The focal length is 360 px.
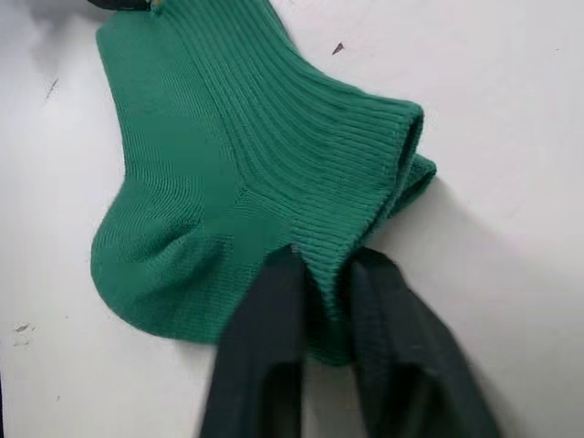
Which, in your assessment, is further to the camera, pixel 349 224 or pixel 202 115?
pixel 202 115

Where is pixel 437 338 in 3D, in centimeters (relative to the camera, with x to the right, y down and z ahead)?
(2.7, 2.2, 6.5)

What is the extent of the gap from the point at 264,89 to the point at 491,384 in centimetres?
11.3

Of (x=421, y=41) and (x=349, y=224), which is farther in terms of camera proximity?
(x=421, y=41)

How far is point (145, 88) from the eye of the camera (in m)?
0.155

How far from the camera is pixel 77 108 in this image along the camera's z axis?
18.0cm

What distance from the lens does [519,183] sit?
0.317 feet

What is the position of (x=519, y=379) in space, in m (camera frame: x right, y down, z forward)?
(0.051, 0.037, 0.080)

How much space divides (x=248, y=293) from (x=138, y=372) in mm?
62

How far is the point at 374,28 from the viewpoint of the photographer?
0.136m

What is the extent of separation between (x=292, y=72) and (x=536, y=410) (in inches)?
4.76

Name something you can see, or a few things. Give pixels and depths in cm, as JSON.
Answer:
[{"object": "ribbed cuff", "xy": [364, 145], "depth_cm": 9.5}]

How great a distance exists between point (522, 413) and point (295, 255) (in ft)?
0.198

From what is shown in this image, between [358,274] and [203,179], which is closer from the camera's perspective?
[358,274]

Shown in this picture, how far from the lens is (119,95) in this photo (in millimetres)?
159

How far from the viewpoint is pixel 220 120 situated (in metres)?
0.132

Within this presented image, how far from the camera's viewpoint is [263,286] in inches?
2.77

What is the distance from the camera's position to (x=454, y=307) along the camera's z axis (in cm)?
8.9
